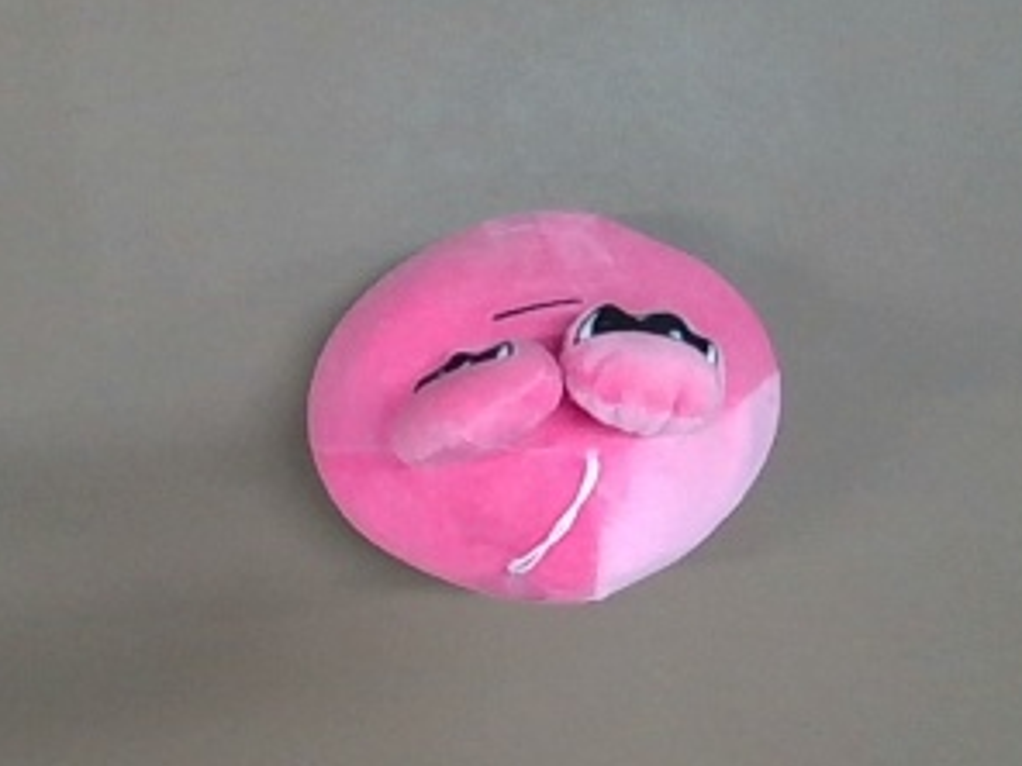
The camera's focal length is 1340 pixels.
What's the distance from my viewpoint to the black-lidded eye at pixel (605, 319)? 18.0 in.
